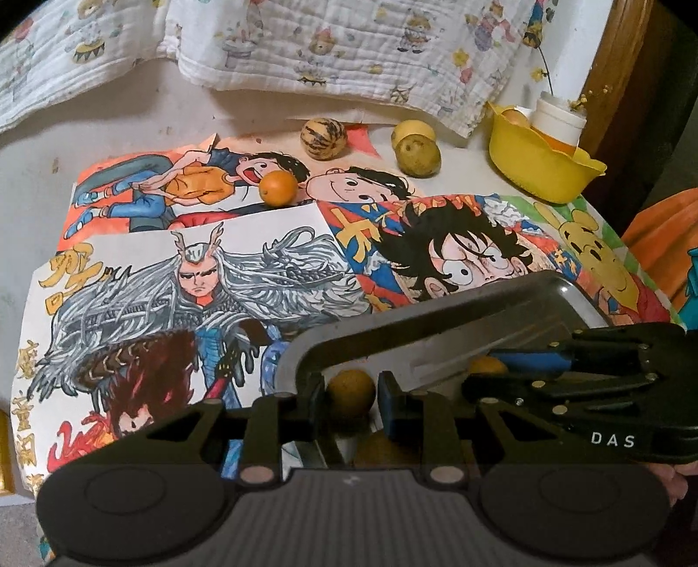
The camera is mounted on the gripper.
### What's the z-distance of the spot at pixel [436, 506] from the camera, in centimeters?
Estimated at 5 centimeters.

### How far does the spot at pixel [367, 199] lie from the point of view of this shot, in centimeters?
That's 32 centimeters.

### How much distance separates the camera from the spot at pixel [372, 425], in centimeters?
About 17 centimeters from the camera.

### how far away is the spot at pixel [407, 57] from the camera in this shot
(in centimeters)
About 31 centimeters from the camera.

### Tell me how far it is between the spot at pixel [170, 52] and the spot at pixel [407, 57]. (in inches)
Roughly 11 inches in a straight line.

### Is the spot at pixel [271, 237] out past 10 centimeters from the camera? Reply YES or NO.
YES.

